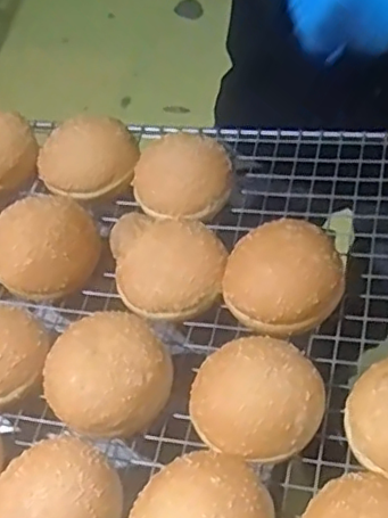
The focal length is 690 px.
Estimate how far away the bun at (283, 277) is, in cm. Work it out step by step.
Opposite edges: (222, 279), (345, 279)
Actual size: about 9.7 cm
Size in the image = 345 - 222 = 123 px
Distance = focal length * actual size / size in the image = 690 * 9.7 / 123 = 54.4 cm
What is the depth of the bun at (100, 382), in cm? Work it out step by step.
Opposite edges: (42, 374), (173, 374)
Actual size: about 9.9 cm
Size in the image = 173 - 42 = 131 px
Distance = focal length * actual size / size in the image = 690 * 9.9 / 131 = 52.1 cm
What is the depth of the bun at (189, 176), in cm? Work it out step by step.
Opposite edges: (132, 178), (234, 178)
Actual size: about 9.2 cm
Size in the image = 234 - 132 = 102 px
Distance = focal length * actual size / size in the image = 690 * 9.2 / 102 = 62.2 cm
